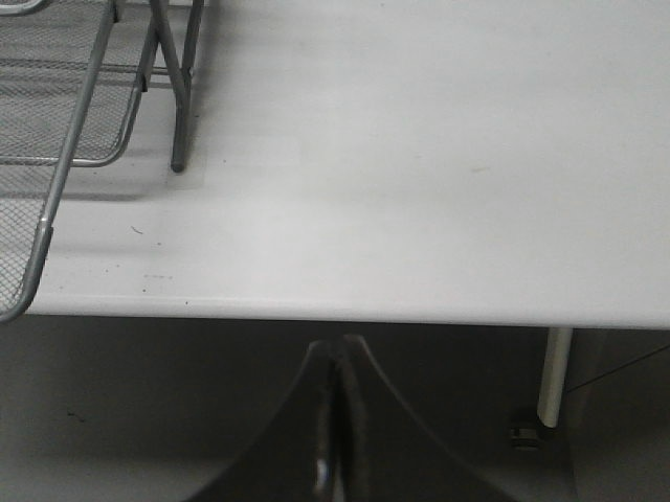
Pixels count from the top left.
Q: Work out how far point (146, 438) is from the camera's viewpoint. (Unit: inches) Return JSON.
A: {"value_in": 35.9}
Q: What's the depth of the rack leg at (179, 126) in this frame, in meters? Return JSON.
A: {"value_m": 0.417}
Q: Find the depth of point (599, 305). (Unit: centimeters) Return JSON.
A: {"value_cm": 37.1}
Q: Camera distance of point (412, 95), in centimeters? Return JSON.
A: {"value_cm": 45.4}
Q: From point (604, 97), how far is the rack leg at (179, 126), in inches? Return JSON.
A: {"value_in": 14.5}
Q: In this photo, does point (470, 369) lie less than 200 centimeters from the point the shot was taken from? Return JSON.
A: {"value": true}
